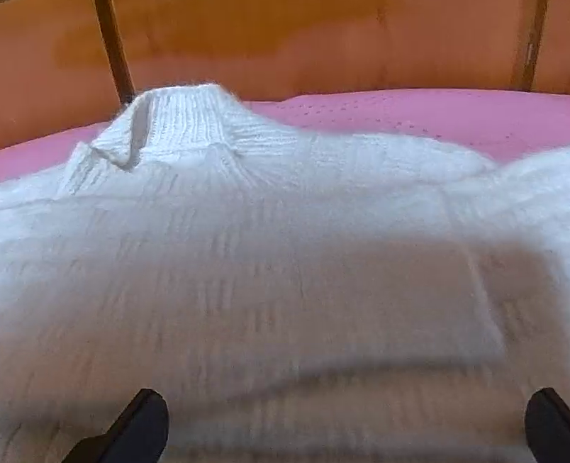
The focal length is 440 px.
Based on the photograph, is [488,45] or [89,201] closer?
[89,201]

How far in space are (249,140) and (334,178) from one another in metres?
0.070

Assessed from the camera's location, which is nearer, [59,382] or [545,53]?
[59,382]

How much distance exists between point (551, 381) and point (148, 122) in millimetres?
276

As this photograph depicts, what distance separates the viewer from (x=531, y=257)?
0.148 metres

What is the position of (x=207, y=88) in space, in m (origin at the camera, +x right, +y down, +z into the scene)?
(-0.053, -0.094, 0.277)

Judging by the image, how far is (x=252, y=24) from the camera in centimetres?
36.1

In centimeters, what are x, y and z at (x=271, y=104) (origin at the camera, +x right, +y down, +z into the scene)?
(-1.4, -11.2, 37.6)

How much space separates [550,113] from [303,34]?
0.232m

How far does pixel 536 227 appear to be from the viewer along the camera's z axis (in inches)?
6.23

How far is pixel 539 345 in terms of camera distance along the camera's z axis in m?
0.120

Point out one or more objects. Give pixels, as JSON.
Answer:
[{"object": "cream knitted sweater", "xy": [230, 295]}]

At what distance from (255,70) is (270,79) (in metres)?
0.017

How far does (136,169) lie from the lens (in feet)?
0.857

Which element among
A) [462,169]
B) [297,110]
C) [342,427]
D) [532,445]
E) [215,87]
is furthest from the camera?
[297,110]

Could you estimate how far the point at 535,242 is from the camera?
0.153m

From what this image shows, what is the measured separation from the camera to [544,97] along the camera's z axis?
36.2 centimetres

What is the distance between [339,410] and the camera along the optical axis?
0.117 meters
